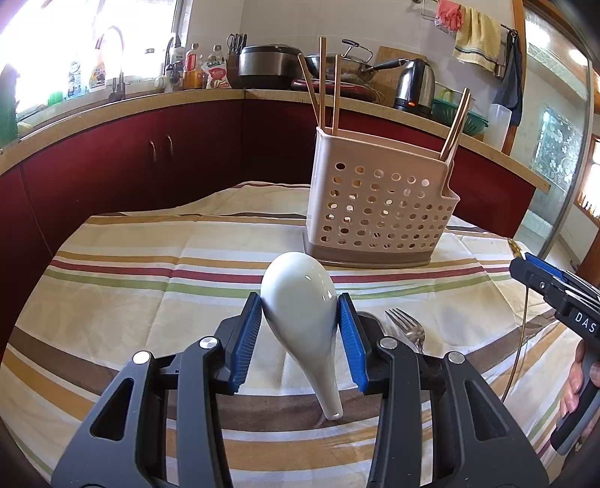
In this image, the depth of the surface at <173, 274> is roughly 23 cm.
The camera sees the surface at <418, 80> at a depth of 58 cm.
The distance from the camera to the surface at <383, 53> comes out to 84 cm.
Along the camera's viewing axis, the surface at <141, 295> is 20 cm out.
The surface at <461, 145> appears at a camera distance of 51 cm.
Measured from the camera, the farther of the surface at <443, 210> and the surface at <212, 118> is the surface at <212, 118>.
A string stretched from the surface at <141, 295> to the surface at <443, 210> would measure 36 cm.
